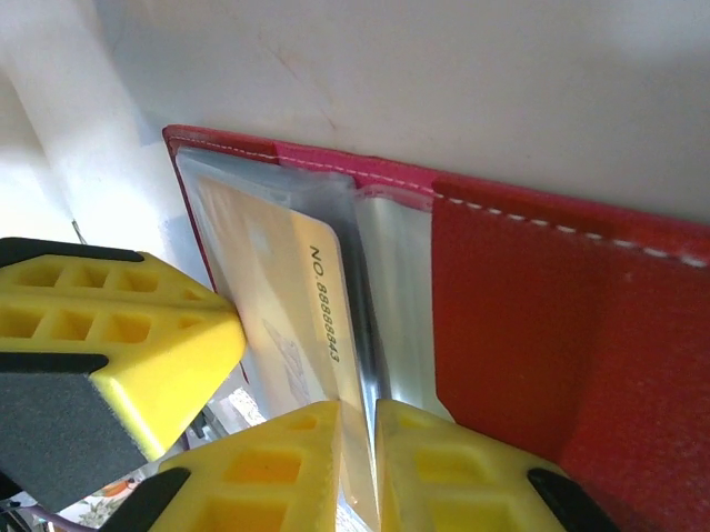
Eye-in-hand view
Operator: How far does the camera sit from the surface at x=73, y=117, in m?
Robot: ~0.278 m.
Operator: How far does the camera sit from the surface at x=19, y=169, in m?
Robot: ~0.550 m.
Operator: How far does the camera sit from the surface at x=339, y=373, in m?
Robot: ~0.091 m.
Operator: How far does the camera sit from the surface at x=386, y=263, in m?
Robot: ~0.075 m.
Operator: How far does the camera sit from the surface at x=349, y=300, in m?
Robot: ~0.082 m.
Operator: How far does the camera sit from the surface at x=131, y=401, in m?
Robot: ~0.102 m.
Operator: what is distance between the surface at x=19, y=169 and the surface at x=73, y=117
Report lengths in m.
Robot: ~0.369 m.
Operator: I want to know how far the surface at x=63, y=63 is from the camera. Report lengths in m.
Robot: ~0.234 m.
